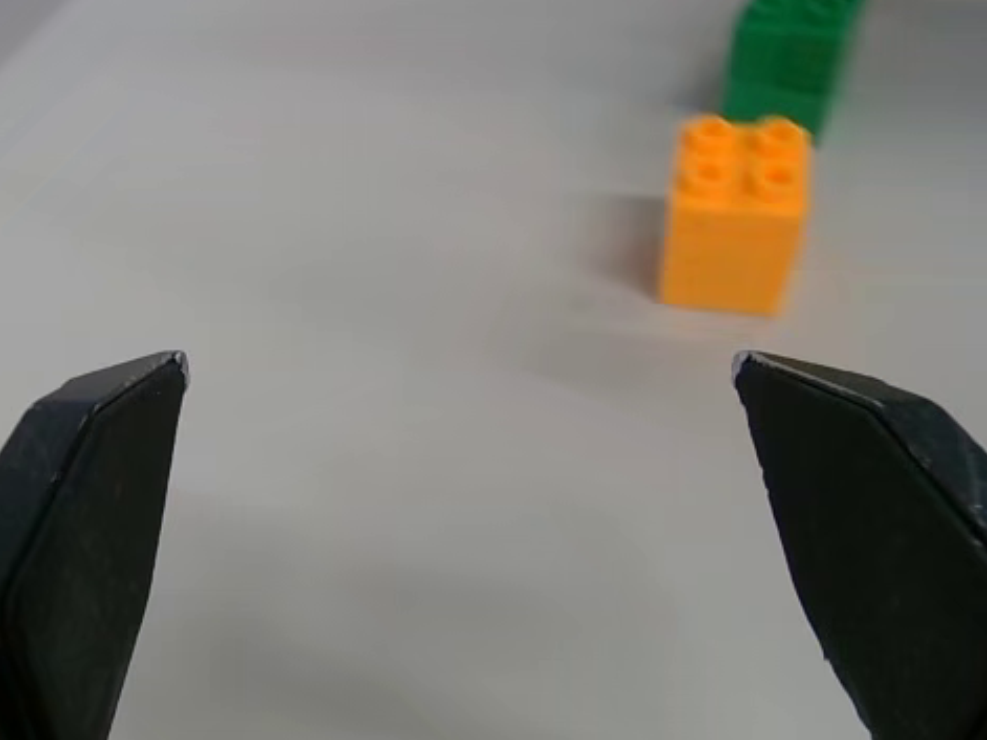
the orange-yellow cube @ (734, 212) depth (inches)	7.4
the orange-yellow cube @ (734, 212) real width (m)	0.030
